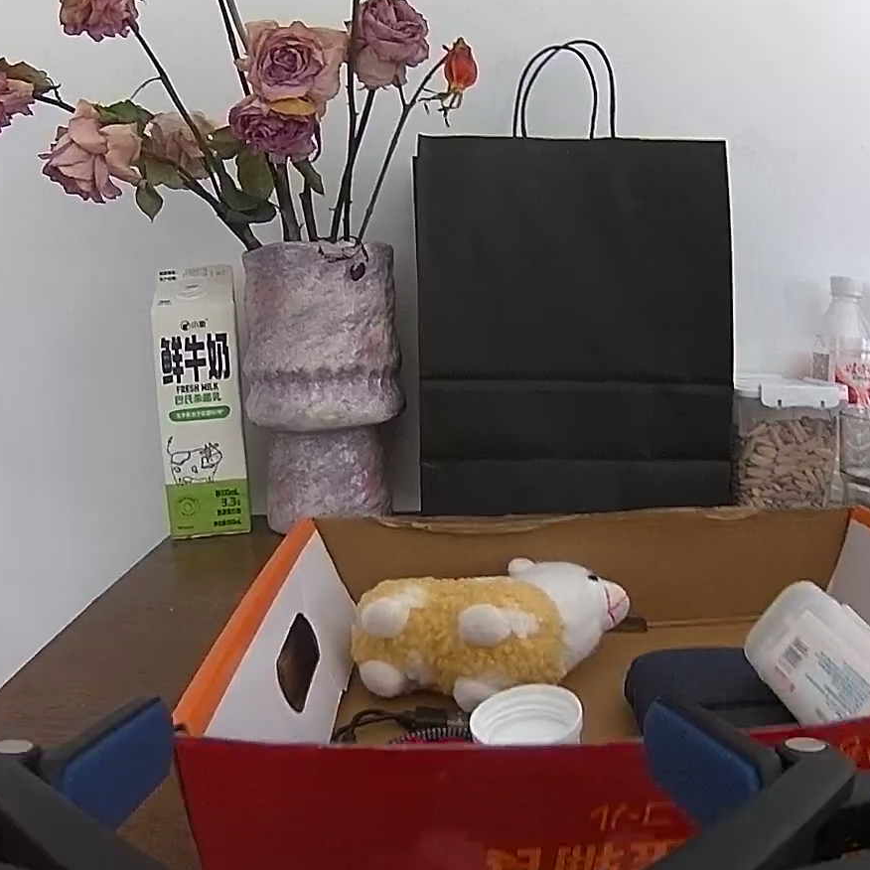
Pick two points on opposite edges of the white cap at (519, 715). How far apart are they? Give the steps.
Physical size ≈ 4.2 cm
Endpoints: (470, 715), (583, 715)
Size in pixels = 583 − 470 = 113 px
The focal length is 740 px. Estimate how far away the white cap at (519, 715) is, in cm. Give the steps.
Distance = focal length × physical size ÷ size in pixels = 740 × 4.2 ÷ 113 = 27.5 cm
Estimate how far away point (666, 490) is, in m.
0.578
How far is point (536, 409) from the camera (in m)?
0.573
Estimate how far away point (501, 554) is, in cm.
40.9
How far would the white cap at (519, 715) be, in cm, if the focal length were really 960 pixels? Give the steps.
Distance = focal length × physical size ÷ size in pixels = 960 × 4.2 ÷ 113 = 35.7 cm
